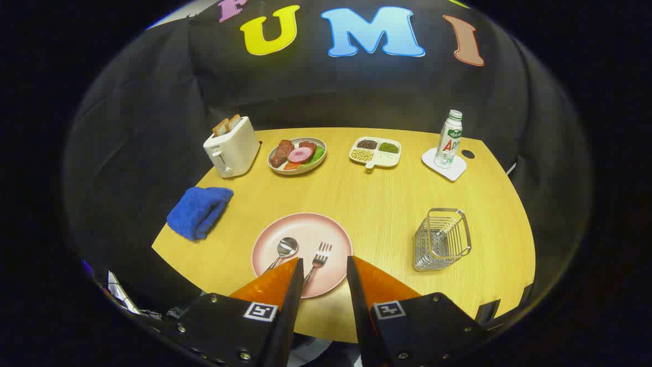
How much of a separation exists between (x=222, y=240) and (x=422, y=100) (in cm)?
89.1

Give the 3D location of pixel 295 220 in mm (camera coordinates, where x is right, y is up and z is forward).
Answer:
(-68, -92, 387)

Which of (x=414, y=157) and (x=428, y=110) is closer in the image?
(x=414, y=157)

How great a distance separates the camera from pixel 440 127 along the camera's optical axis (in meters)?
0.662

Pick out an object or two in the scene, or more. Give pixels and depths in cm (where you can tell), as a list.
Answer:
- wire cutlery holder (442, 238)
- metal fork (318, 259): 31.4 cm
- white toaster (231, 147): 49.2 cm
- metal spoon (282, 251): 32.8 cm
- bottle (448, 139): 42.7 cm
- pink plate (306, 228): 37.5 cm

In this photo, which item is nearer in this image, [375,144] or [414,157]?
[414,157]

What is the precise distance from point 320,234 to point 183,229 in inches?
14.21

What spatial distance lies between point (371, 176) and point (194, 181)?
0.887 meters

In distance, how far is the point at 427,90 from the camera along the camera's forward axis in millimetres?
559

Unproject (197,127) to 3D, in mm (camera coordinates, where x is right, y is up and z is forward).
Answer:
(-698, 359, 756)

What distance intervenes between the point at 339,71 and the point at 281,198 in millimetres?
612

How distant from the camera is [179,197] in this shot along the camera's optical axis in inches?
27.51

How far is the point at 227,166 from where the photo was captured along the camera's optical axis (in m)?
0.520

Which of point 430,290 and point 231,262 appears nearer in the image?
point 430,290

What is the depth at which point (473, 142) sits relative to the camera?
0.599 m

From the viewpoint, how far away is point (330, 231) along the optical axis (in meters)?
0.359

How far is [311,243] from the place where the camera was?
34.5 cm

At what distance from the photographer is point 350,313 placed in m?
0.224
